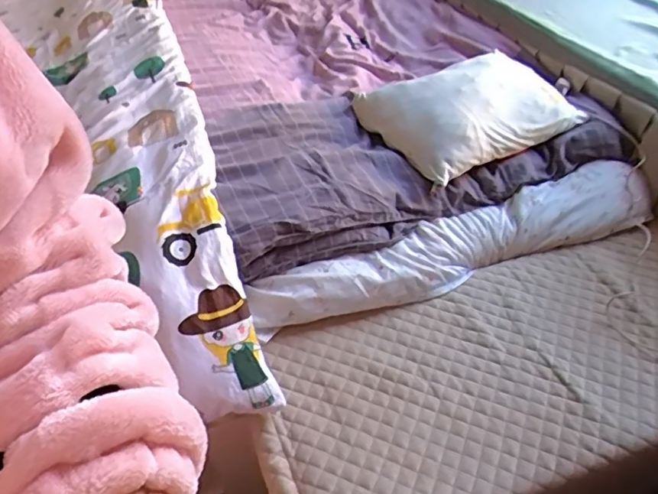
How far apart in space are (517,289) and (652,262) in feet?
0.80

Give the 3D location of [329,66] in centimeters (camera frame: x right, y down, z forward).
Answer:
(0.0, -43.6, 133.1)

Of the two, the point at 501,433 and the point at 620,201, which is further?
the point at 620,201

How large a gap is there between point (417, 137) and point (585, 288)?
0.39m

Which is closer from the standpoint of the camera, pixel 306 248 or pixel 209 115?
pixel 306 248

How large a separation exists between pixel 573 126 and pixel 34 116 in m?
1.03

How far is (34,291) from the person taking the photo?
0.24m

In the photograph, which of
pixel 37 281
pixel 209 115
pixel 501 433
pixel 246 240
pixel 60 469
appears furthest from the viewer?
pixel 209 115

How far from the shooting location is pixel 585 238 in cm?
99.6

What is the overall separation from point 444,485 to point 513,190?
1.801ft

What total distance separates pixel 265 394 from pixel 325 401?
0.299ft

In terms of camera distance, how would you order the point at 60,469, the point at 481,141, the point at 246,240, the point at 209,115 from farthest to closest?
the point at 209,115 → the point at 481,141 → the point at 246,240 → the point at 60,469

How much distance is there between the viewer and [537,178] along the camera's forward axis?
3.420ft

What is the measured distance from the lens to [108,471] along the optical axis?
20.6cm

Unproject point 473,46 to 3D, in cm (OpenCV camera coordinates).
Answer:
(34.0, -47.3, 130.0)

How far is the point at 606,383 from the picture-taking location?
0.80 metres

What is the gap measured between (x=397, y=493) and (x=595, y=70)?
0.92m

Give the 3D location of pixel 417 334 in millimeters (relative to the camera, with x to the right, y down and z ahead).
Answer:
(142, 140, 881)

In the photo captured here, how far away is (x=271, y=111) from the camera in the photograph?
1.12m

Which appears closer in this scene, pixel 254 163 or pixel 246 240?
pixel 246 240

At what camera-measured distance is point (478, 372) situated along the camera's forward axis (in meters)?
0.83

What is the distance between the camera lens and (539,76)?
3.723 ft

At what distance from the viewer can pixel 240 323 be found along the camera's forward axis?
30.61 inches
